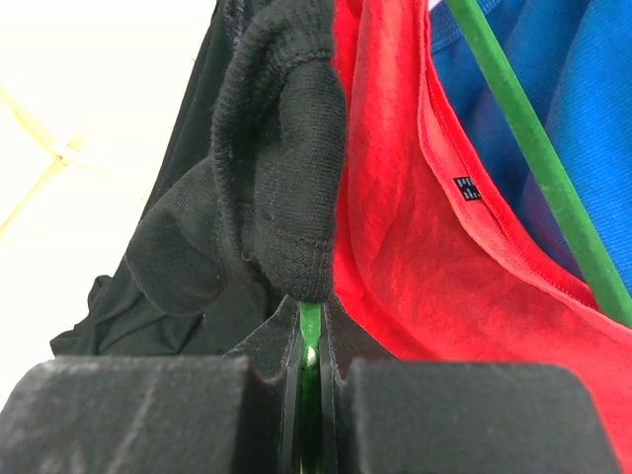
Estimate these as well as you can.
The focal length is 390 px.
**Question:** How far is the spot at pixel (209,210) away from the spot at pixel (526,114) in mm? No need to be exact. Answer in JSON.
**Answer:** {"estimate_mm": 131}

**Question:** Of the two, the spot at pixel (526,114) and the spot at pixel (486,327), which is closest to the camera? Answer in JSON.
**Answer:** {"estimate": "spot at pixel (526,114)"}

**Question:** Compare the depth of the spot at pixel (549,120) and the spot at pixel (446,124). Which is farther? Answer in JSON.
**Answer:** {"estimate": "spot at pixel (446,124)"}

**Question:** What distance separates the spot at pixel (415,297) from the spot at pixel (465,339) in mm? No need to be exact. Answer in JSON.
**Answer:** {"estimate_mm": 58}

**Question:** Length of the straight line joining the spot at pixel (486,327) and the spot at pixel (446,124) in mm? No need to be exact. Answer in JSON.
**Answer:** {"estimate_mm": 118}

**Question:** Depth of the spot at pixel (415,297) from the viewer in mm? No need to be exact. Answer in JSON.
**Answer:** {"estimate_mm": 287}

